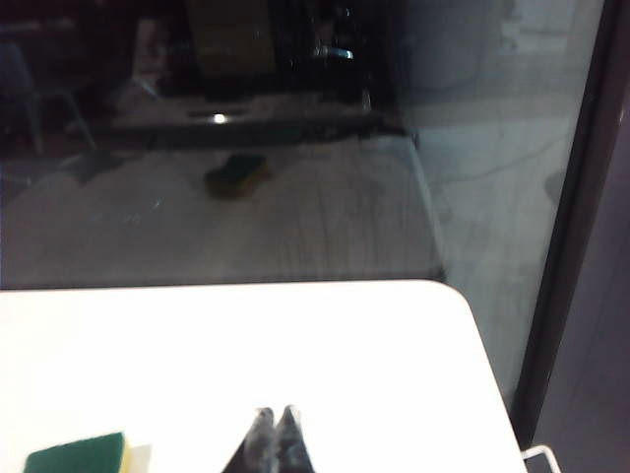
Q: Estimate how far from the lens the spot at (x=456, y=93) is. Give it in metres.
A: approximately 0.440 metres
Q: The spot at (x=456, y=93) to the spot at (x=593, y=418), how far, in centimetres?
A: approximately 46.3 centimetres
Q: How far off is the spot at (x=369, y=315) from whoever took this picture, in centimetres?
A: approximately 48.0 centimetres
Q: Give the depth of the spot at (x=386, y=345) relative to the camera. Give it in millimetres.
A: approximately 442 millimetres
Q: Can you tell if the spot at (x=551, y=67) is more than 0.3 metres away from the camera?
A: yes
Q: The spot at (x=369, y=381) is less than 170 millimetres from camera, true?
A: no
